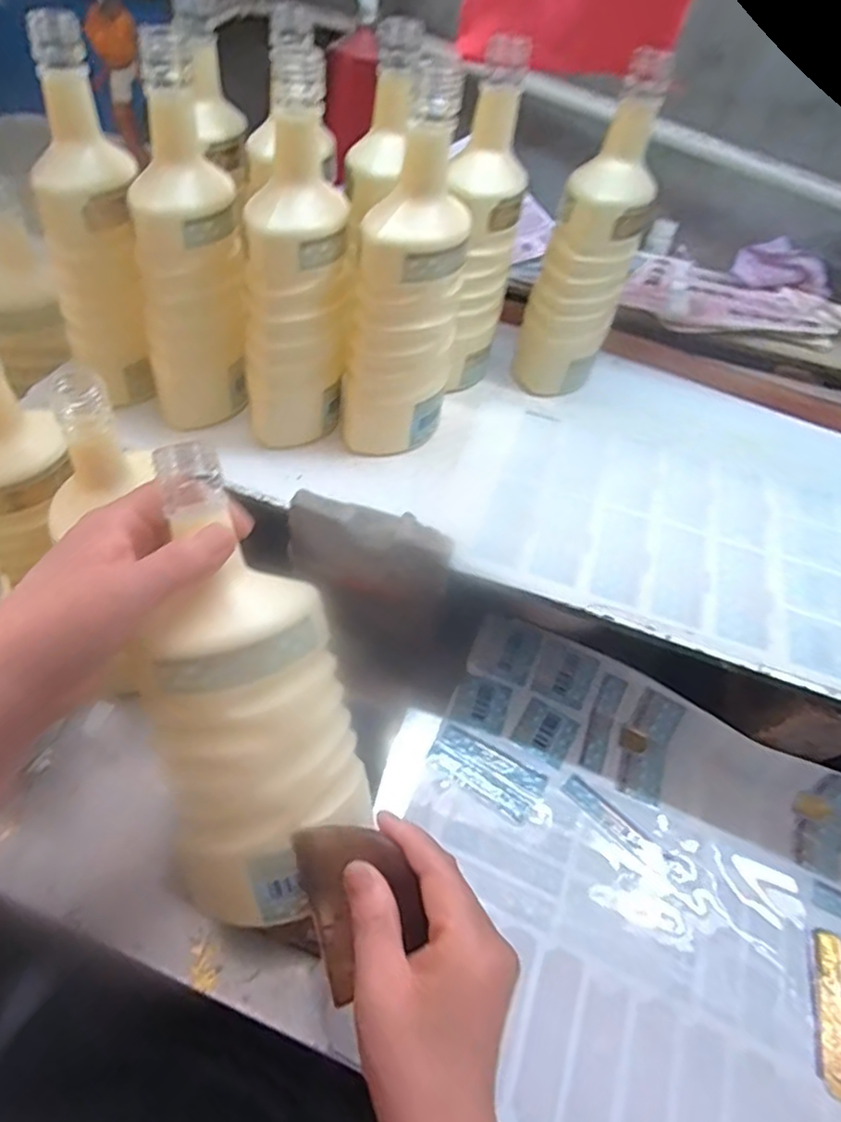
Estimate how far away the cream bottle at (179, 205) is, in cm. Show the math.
Endpoints: (169, 27), (202, 428)
Actual span ≈ 30.3 cm
Span in pixels = √((202 - 169)² + (428 - 27)²) = 402 px
Focal length ≈ 640 px
Distance from the camera = focal length × actual span / span in pixels = 640 × 30.3 / 402 = 48.2 cm
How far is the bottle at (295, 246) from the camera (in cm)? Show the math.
Endpoints: (295, 47), (292, 449)
Actual span ≈ 29.7 cm
Span in pixels = √((295 - 292)² + (449 - 47)²) = 402 px
Distance from the camera = focal length × actual span / span in pixels = 640 × 29.7 / 402 = 47.3 cm
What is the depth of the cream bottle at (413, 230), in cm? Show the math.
Endpoints: (445, 52), (384, 456)
Actual span ≈ 30.0 cm
Span in pixels = √((445 - 384)² + (456 - 52)²) = 409 px
Distance from the camera = focal length × actual span / span in pixels = 640 × 30.0 / 409 = 46.9 cm
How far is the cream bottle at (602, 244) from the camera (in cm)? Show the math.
Endpoints: (657, 52), (543, 397)
Actual span ≈ 30.6 cm
Span in pixels = √((657 - 543)² + (397 - 52)²) = 363 px
Distance from the camera = focal length × actual span / span in pixels = 640 × 30.6 / 363 = 54.0 cm
